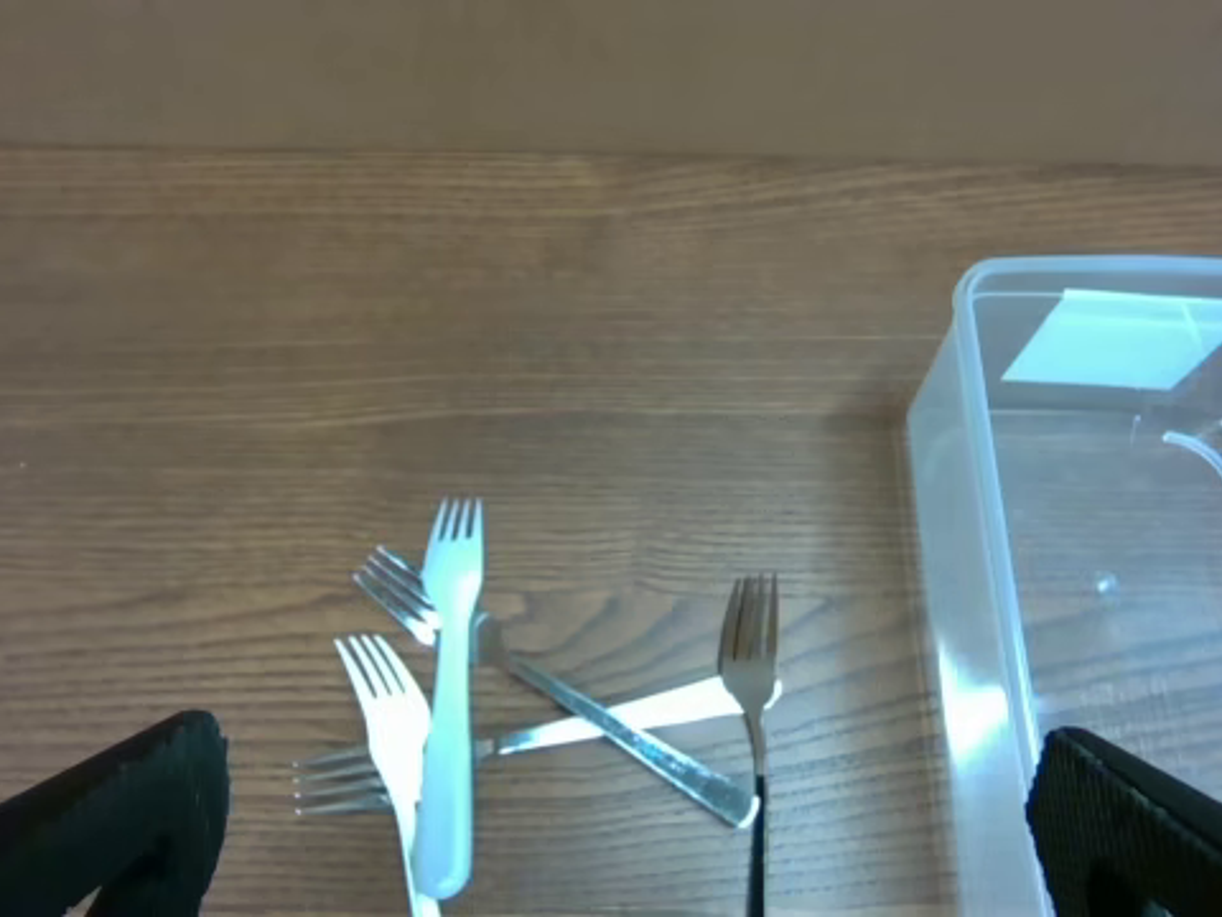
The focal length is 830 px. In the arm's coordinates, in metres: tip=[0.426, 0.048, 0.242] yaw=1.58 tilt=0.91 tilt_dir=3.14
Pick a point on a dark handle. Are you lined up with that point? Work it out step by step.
Dark handle: pixel (759, 831)
Where the gripper would land, going straight down: (613, 827)
Offset right in the picture: about 0.057 m
Offset up in the picture: about -0.002 m
Picture right, in the arm's axes = (cos(yaw), sin(yaw)) = (cos(1.58), sin(1.58)) = (-0.009, 1.000)
Picture up, in the arm's axes = (-sin(yaw), cos(yaw)) = (-1.000, -0.009)
Move = offset right * picture right + offset up * picture up = 0.057 * (-0.009, 1.000) + (-0.002) * (-1.000, -0.009) = (0.001, 0.057) m
Goal = tip + move = (0.426, 0.048) + (0.001, 0.057) = (0.427, 0.105) m
Length of the move = sqrt(0.001^2 + 0.057^2) = 0.057 m
Lined up (within 0.02 m)? 0.057 >= 0.02, so no
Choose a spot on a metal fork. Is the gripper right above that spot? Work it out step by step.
Metal fork: pixel (747, 653)
Where the gripper would land, going straight down: (613, 827)
Offset right in the picture: about 0.056 m
Offset up in the picture: about 0.068 m
Picture right, in the arm's axes = (cos(yaw), sin(yaw)) = (cos(1.58), sin(1.58)) = (-0.009, 1.000)
Picture up, in the arm's axes = (-sin(yaw), cos(yaw)) = (-1.000, -0.009)
Move = offset right * picture right + offset up * picture up = 0.056 * (-0.009, 1.000) + 0.068 * (-1.000, -0.009) = (-0.069, 0.055) m
Goal = tip + move = (0.426, 0.048) + (-0.069, 0.055) = (0.357, 0.103) m
Length of the move = sqrt((-0.069)^2 + 0.055^2) = 0.088 m
Lined up (within 0.02 m)? 0.088 >= 0.02, so no
